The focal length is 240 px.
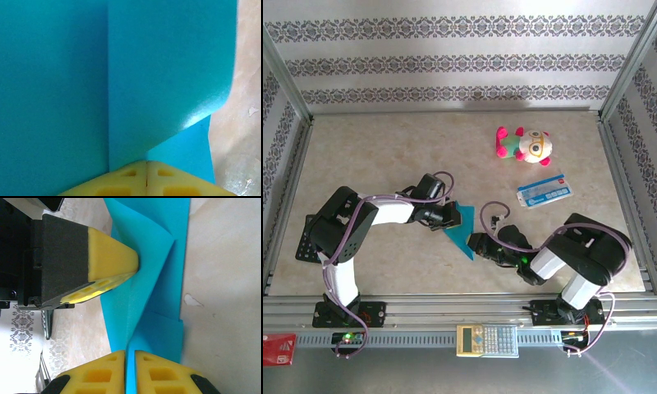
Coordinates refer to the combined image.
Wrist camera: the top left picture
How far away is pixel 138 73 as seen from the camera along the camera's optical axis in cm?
7.5

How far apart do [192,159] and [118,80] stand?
6.1cm

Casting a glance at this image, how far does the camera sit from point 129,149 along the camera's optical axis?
3.25 inches

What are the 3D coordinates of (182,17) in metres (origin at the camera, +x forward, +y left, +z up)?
(0.080, -0.018, 0.028)

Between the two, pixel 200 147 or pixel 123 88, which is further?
pixel 200 147

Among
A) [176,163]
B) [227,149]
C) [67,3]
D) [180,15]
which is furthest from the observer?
[227,149]

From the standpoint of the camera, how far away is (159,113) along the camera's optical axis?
86mm

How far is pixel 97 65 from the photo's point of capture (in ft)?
0.22

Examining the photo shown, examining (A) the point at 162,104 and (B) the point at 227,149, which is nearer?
(A) the point at 162,104

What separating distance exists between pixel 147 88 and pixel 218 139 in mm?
73

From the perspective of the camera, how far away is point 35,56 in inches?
2.19

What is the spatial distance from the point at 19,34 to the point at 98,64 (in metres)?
0.02

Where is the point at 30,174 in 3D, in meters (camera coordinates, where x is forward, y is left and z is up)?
(0.064, 0.026, -0.020)

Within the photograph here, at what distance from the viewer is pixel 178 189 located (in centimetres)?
7.2

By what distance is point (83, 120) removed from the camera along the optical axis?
6.9 centimetres

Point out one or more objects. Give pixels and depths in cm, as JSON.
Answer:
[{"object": "paper", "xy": [166, 59], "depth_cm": 8.1}]

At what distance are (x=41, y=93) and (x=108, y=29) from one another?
2.4cm

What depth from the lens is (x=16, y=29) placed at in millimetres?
51
